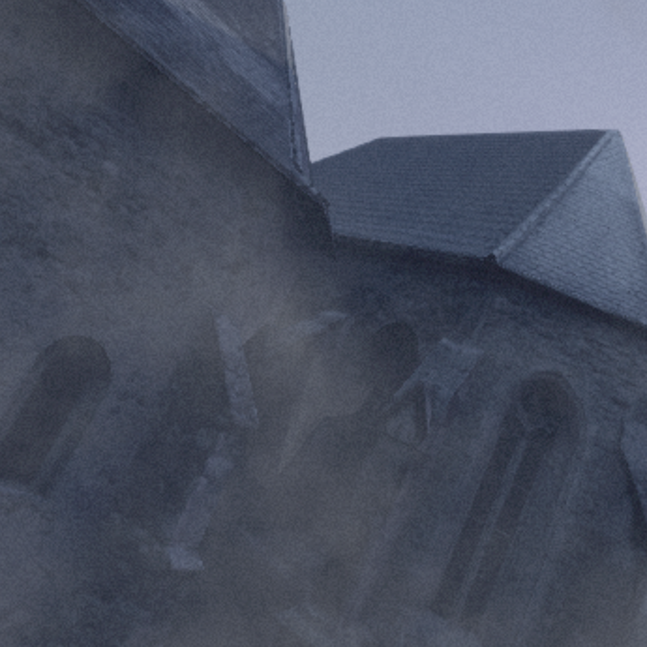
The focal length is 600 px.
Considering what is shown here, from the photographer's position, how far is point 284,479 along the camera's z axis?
32.2 feet

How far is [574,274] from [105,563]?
756 centimetres

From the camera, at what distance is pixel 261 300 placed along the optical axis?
10154 mm

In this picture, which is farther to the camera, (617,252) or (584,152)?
(584,152)

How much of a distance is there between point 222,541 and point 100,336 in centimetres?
378

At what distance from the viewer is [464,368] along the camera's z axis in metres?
8.09

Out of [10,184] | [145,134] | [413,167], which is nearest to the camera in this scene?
[10,184]

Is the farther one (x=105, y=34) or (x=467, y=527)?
(x=467, y=527)

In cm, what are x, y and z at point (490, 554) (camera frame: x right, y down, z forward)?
(233, 316, 844)

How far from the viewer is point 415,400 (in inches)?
285

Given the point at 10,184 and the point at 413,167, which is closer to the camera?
the point at 10,184

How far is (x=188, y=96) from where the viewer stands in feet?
23.5

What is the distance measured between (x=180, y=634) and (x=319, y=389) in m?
4.11

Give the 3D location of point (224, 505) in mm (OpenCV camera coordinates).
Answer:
(-1481, 2726, 9378)

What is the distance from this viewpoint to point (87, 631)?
7.63 m

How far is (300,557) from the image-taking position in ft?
29.7

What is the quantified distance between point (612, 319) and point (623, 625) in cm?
382

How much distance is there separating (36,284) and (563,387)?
692 cm

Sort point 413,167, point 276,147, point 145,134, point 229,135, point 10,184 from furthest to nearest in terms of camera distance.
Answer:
point 413,167 > point 276,147 > point 229,135 > point 145,134 > point 10,184

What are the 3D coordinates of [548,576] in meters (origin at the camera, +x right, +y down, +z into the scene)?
(2.92, 3.23, 7.86)

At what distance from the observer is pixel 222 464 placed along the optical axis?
26.3ft

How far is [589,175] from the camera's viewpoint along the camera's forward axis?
1069 centimetres

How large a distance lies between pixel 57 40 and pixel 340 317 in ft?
18.7
